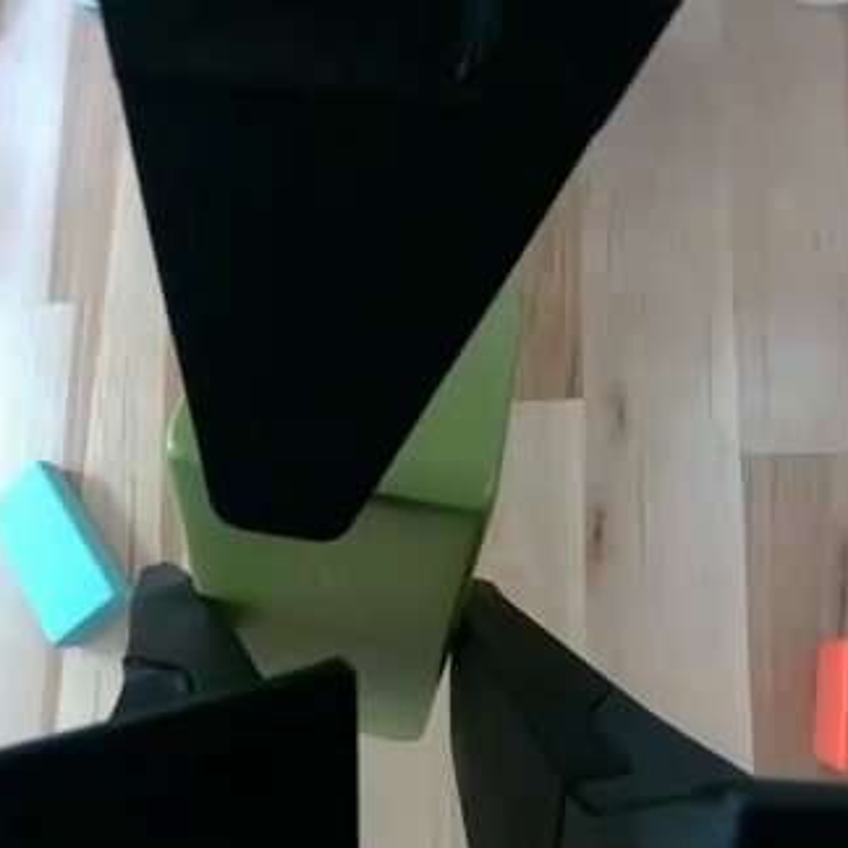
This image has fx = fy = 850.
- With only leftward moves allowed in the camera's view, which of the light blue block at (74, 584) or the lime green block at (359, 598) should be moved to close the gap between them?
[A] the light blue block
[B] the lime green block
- [B]
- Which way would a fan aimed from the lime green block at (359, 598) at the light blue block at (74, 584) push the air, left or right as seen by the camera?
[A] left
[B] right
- [A]
